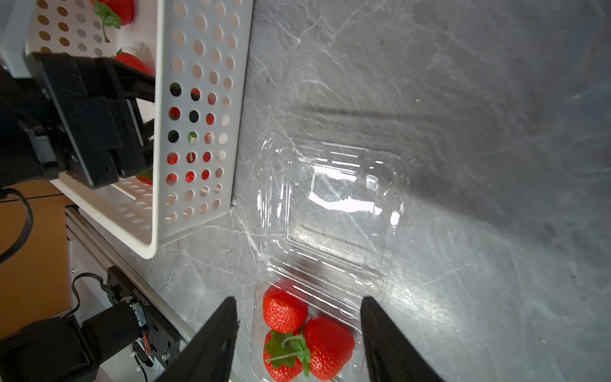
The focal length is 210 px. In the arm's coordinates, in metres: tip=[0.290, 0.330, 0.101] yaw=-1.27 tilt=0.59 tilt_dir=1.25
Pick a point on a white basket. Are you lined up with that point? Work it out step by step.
White basket: pixel (198, 40)
Spot straight below the gripper: (353, 242)
Error right in the image ≈ -0.100 m
Error up in the image ≈ 0.138 m
Image right, in the arm's axes = (cos(yaw), sin(yaw)) = (cos(-1.27), sin(-1.27)) = (0.296, -0.955)
Image up, in the arm's axes = (-sin(yaw), cos(yaw)) = (0.955, 0.296)
Move = error right × image right + error up × image up = -0.100 × (0.296, -0.955) + 0.138 × (0.955, 0.296) = (0.102, 0.136) m
Target = tip + move = (0.290, 0.330) + (0.102, 0.136) = (0.392, 0.466) m
Distance to move = √(0.102² + 0.136²) = 0.170 m
Lined up (within 0.02 m)? 0.170 ≥ 0.02, so no
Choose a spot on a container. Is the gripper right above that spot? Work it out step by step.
Container: pixel (332, 191)
Spot straight below the gripper: (353, 242)
Error right in the image ≈ -0.019 m
Error up in the image ≈ 0.037 m
Image right, in the arm's axes = (cos(yaw), sin(yaw)) = (cos(-1.27), sin(-1.27)) = (0.296, -0.955)
Image up, in the arm's axes = (-sin(yaw), cos(yaw)) = (0.955, 0.296)
Move = error right × image right + error up × image up = -0.019 × (0.296, -0.955) + 0.037 × (0.955, 0.296) = (0.030, 0.029) m
Target = tip + move = (0.290, 0.330) + (0.030, 0.029) = (0.320, 0.359) m
Distance to move = √(0.030² + 0.029²) = 0.042 m
Lined up (within 0.02 m)? 0.042 ≥ 0.02, so no
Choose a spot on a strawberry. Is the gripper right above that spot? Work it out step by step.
Strawberry: pixel (329, 341)
Spot straight below the gripper: (353, 242)
Error right in the image ≈ -0.009 m
Error up in the image ≈ -0.067 m
Image right, in the arm's axes = (cos(yaw), sin(yaw)) = (cos(-1.27), sin(-1.27)) = (0.296, -0.955)
Image up, in the arm's axes = (-sin(yaw), cos(yaw)) = (0.955, 0.296)
Move = error right × image right + error up × image up = -0.009 × (0.296, -0.955) + (-0.067) × (0.955, 0.296) = (-0.067, -0.011) m
Target = tip + move = (0.290, 0.330) + (-0.067, -0.011) = (0.223, 0.319) m
Distance to move = √((-0.067)² + (-0.011)²) = 0.068 m
Lined up (within 0.02 m)? 0.068 ≥ 0.02, so no
